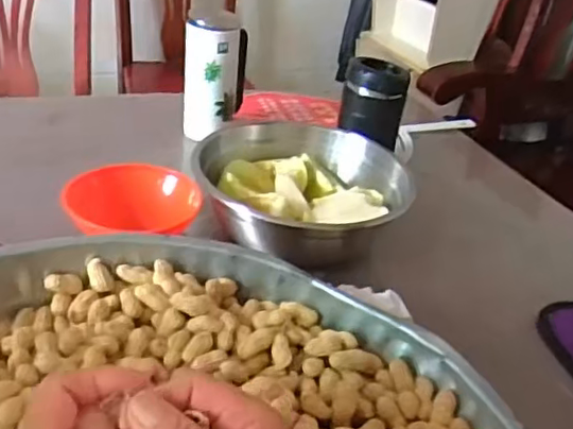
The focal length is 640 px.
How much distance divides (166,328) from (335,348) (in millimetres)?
128

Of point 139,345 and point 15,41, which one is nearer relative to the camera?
point 139,345

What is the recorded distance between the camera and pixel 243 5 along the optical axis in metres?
1.780

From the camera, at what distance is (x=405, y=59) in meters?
1.704

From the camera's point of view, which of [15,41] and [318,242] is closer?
[318,242]

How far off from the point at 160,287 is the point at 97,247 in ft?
0.210

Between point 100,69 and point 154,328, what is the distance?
1.389m

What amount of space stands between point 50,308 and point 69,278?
0.027 m

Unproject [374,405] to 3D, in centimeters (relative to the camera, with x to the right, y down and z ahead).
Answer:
(6.3, 13.7, 46.4)

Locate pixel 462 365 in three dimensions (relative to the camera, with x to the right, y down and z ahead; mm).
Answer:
(126, 109, 465)

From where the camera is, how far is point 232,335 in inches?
19.04

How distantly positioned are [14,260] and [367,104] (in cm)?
45.1

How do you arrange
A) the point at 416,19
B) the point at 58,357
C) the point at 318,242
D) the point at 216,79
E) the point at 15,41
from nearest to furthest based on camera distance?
the point at 58,357
the point at 318,242
the point at 216,79
the point at 15,41
the point at 416,19

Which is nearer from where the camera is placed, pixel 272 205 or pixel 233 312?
pixel 233 312

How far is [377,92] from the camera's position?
2.531ft

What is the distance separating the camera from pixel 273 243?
2.061ft

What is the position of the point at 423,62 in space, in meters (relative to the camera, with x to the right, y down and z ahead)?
(0.351, -0.389, 1.653)

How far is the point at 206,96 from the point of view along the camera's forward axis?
0.826 m

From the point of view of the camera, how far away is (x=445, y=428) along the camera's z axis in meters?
0.446

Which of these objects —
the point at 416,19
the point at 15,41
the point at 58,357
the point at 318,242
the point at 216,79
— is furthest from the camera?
the point at 416,19

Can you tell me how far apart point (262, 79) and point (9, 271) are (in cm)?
140.9

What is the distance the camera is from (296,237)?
0.624 m

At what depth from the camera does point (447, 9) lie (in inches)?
61.70
